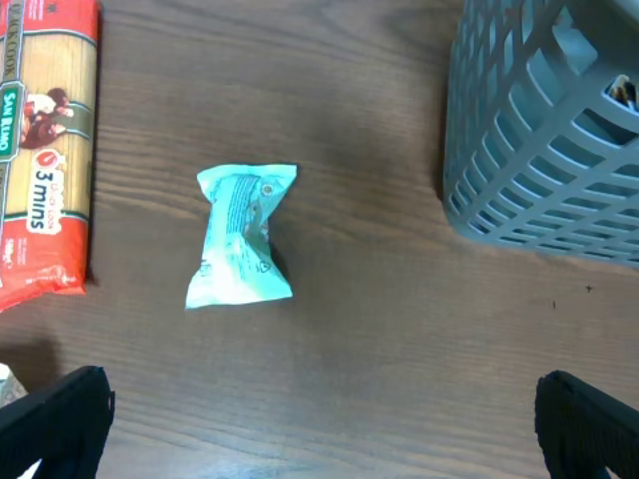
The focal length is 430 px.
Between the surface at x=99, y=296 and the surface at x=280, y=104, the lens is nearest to the surface at x=99, y=296.
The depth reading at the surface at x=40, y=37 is 39cm.
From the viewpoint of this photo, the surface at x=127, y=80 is 42cm away.
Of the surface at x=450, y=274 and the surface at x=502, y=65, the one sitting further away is the surface at x=450, y=274.
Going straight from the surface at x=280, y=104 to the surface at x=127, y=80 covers 15cm.
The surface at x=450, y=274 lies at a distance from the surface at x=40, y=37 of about 43cm.
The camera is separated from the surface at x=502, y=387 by 35cm.
